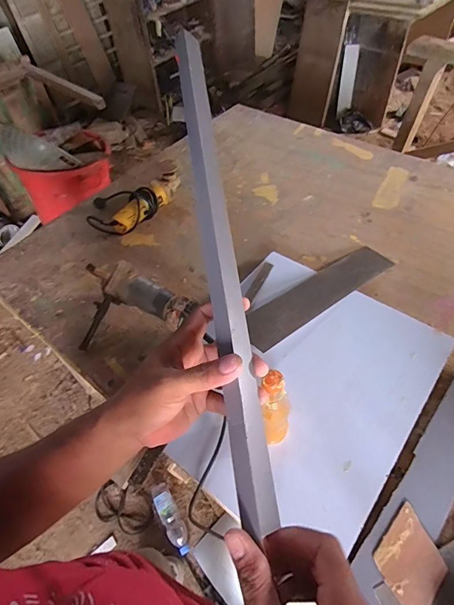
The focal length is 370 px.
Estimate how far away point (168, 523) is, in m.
1.276
